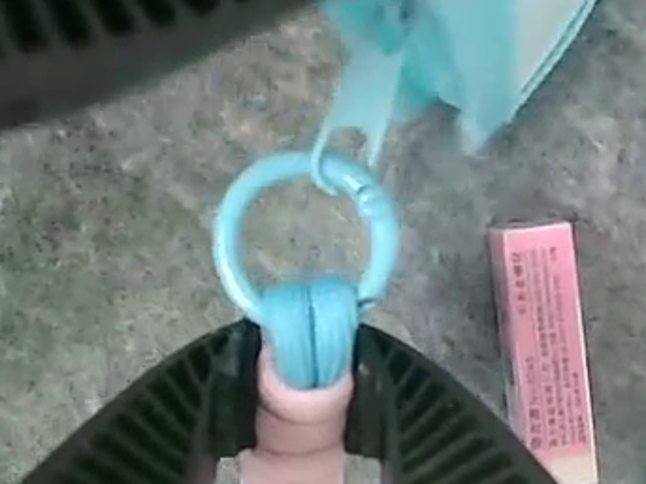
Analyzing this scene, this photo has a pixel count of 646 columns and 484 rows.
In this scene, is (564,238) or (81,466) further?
(564,238)

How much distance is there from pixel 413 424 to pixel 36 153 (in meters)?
0.121

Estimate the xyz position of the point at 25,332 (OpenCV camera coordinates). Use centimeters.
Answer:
(-6.8, 2.1, 19.9)

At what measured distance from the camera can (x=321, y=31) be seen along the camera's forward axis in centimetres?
19.2

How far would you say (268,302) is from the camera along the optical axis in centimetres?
12.7

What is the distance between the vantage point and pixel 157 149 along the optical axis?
0.194m

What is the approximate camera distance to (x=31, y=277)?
0.197 metres

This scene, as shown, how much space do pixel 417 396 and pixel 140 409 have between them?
37 millimetres

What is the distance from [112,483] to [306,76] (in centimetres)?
11.7

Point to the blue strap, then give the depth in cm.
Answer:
(302, 321), 12.5 cm

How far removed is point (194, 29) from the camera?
0.091m

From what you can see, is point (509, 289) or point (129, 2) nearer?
point (129, 2)

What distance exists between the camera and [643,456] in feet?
0.674

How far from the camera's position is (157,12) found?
9.0 cm

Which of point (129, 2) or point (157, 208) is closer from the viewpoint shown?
point (129, 2)

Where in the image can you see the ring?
[234, 260]

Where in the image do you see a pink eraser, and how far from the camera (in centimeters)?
(543, 349), 18.5 centimeters

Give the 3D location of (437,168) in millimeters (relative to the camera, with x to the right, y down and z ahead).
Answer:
(27, -17, 196)

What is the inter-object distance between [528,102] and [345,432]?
0.323 ft

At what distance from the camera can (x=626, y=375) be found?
203mm
